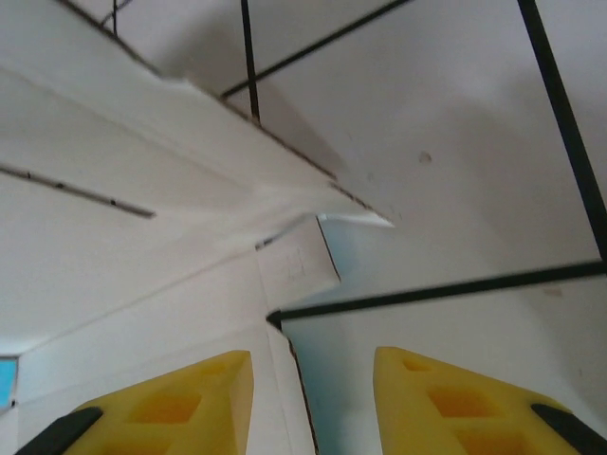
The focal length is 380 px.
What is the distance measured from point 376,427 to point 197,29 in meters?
0.19

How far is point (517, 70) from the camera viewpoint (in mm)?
107

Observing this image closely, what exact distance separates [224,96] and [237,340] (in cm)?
10.7

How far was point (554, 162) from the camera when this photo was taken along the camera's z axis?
0.323 feet

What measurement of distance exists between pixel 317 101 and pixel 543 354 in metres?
0.11

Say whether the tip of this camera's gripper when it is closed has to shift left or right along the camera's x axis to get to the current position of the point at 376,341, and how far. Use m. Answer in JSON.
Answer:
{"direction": "right", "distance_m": 0.020}

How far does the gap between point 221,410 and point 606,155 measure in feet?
0.35

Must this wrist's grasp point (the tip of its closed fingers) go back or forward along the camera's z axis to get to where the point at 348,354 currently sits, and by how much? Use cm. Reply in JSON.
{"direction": "forward", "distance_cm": 2.7}

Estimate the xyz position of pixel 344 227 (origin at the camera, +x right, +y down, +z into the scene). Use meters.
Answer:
(0.014, -0.001, 0.128)

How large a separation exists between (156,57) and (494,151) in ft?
0.59

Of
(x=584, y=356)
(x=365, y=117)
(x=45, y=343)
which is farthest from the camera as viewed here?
(x=45, y=343)

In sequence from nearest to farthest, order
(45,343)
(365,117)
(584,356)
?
(584,356)
(365,117)
(45,343)

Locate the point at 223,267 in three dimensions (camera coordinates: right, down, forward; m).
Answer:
(-0.032, 0.015, 0.152)

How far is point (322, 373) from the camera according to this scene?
12.3cm

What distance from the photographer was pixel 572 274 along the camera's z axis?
0.09 m

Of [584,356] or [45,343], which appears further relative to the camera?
[45,343]

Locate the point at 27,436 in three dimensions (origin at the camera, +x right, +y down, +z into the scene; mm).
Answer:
(-154, 115, 208)

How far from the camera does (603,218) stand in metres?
0.09

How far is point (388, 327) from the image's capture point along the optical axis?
0.12 meters

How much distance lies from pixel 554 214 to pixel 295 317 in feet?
0.28

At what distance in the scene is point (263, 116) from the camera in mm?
155

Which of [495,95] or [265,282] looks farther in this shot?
[265,282]

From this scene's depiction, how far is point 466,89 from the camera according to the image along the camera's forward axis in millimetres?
113

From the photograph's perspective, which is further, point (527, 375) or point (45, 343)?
point (45, 343)

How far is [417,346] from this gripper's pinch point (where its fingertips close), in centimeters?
3.5

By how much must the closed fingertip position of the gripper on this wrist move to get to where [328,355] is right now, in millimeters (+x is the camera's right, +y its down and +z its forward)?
(6, 7, 30)

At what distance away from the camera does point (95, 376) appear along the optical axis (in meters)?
0.19
